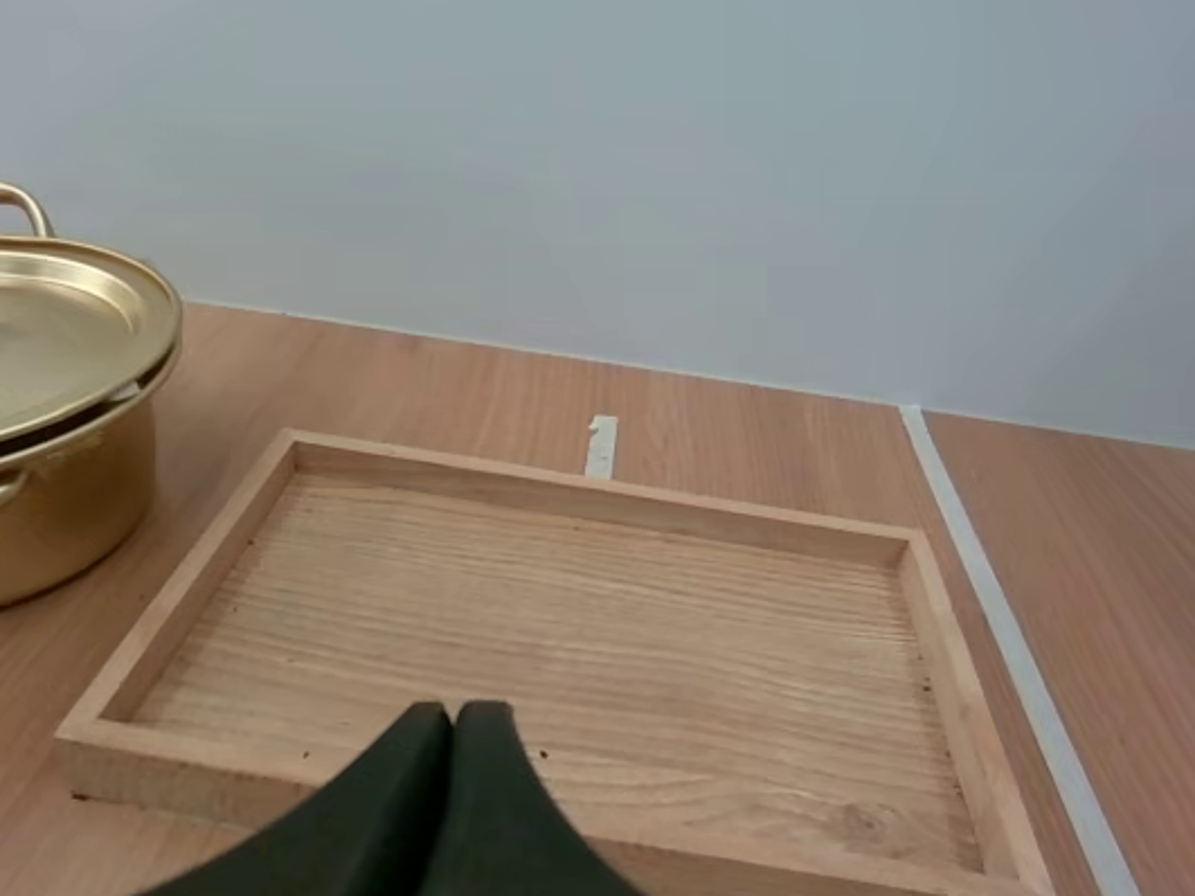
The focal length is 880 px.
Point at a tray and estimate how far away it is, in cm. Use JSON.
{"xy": [574, 624], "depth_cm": 30.2}
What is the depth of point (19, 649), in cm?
27.7
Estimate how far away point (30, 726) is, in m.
0.26
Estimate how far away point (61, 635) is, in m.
0.28
